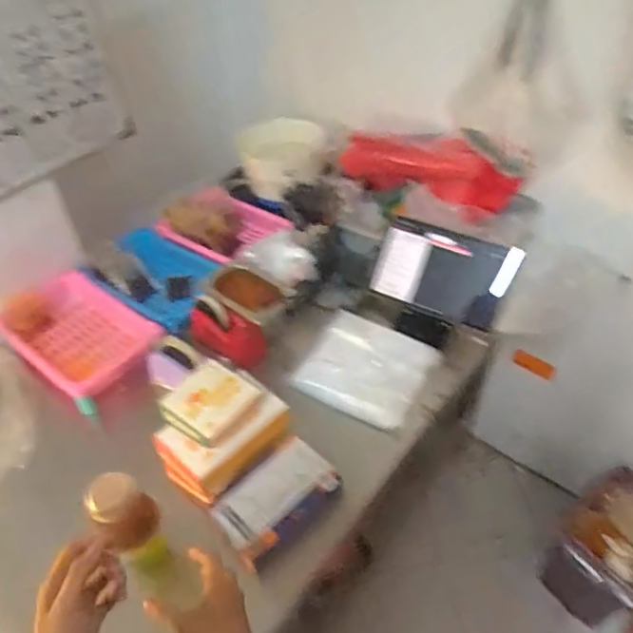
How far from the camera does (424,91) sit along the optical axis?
117.6 centimetres

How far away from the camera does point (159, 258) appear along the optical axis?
1273mm

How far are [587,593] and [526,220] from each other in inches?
38.15

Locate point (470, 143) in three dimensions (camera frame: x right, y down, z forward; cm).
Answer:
(31.9, -35.9, 112.5)

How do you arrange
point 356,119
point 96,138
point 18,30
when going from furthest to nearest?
1. point 356,119
2. point 96,138
3. point 18,30

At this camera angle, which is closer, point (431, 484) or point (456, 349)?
point (456, 349)

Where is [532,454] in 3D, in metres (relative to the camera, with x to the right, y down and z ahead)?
(0.624, 0.399, 1.571)

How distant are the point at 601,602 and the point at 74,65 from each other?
1672 mm

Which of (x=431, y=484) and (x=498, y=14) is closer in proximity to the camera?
(x=498, y=14)

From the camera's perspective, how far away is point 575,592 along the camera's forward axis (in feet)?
4.553

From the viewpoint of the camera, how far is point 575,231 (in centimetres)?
107.5

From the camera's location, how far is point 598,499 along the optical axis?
1.417 meters

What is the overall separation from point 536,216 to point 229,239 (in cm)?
69.1

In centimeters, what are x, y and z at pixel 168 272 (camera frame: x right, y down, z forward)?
(-34.1, -10.2, 125.4)

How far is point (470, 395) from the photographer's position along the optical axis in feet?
5.325

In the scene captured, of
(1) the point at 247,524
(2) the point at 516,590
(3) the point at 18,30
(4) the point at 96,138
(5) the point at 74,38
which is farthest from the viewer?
(2) the point at 516,590

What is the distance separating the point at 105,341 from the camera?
1123mm

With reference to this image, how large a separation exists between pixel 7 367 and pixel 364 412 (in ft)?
2.179

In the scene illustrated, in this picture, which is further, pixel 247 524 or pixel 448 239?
pixel 448 239

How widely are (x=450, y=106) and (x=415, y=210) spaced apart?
0.276 m

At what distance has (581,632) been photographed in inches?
52.87

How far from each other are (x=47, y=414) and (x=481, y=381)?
1.123 metres

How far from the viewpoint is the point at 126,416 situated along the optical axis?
0.964m
